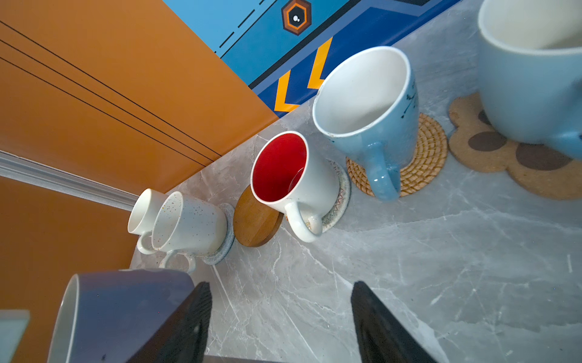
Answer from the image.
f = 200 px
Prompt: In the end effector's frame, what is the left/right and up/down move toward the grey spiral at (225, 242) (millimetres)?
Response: 102 millimetres to the left, 177 millimetres down

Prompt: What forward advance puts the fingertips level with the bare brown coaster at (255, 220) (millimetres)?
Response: 205 millimetres

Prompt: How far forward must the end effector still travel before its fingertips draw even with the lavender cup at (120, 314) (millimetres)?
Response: 29 millimetres

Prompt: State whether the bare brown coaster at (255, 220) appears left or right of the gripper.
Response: left

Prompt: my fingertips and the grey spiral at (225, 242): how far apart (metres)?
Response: 0.297 metres

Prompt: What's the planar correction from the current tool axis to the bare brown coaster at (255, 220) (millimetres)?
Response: 44 millimetres to the left, 123 millimetres down

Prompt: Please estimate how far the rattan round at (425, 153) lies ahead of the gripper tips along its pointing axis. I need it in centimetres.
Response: 14.1 centimetres

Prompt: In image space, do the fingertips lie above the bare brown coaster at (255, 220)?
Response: no

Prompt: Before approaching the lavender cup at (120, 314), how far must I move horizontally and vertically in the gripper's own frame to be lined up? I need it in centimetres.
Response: 11.7 centimetres to the left, 6.3 centimetres down

